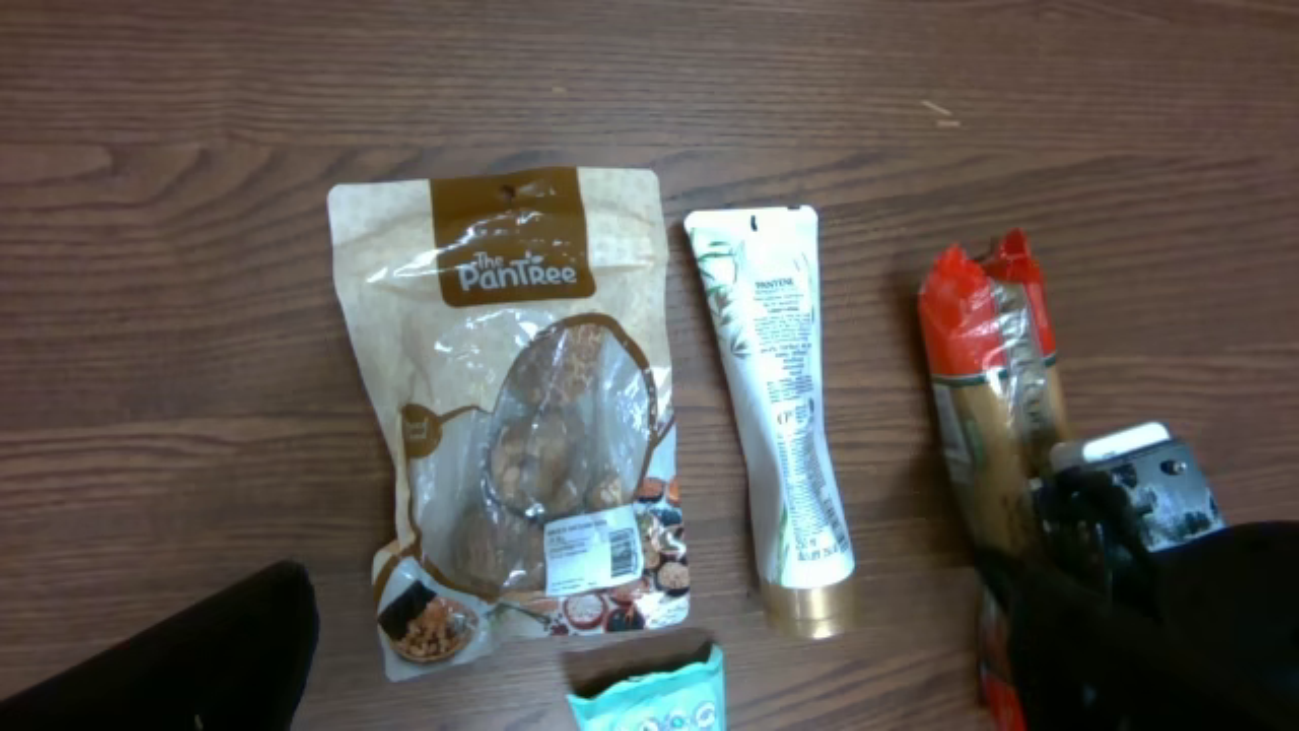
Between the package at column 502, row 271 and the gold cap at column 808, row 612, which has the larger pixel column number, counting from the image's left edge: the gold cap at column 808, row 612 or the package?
the gold cap
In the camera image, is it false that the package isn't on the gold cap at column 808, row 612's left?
yes
